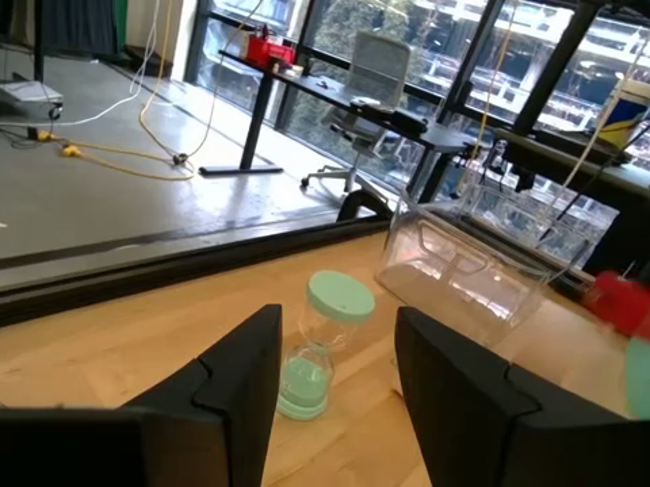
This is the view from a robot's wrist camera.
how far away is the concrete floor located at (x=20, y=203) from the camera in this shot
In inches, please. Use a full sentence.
The depth of the concrete floor located at (x=20, y=203) is 74.8 inches.

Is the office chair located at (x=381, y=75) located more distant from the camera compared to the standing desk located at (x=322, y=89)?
Yes.

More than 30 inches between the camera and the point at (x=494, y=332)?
No.

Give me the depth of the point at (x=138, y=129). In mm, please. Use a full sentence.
The camera sees the point at (x=138, y=129) at a depth of 3228 millimetres.

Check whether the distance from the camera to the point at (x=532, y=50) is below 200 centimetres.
No.

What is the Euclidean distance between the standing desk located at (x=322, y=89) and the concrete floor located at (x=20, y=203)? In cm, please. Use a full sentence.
From the standing desk located at (x=322, y=89) to the concrete floor located at (x=20, y=203) it is 157.7 centimetres.

